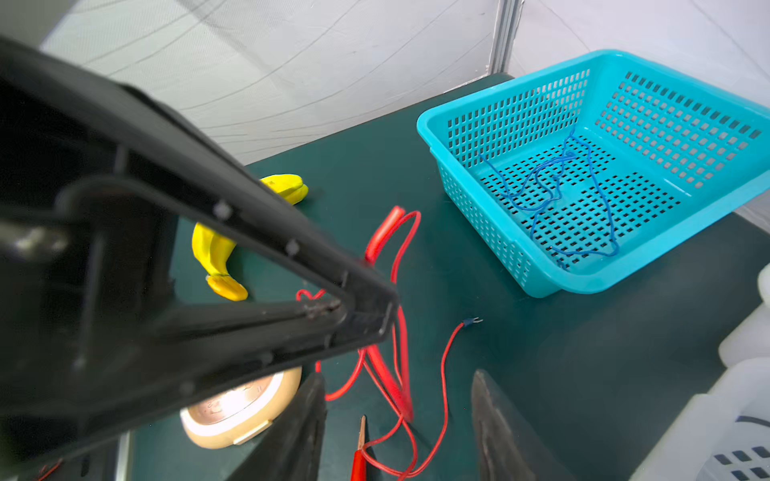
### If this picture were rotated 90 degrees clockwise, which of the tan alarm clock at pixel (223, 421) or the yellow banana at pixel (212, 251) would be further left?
the tan alarm clock

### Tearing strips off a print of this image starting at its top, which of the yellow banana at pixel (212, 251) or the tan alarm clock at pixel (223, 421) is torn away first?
the yellow banana

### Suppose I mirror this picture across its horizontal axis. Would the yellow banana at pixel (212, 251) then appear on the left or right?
left

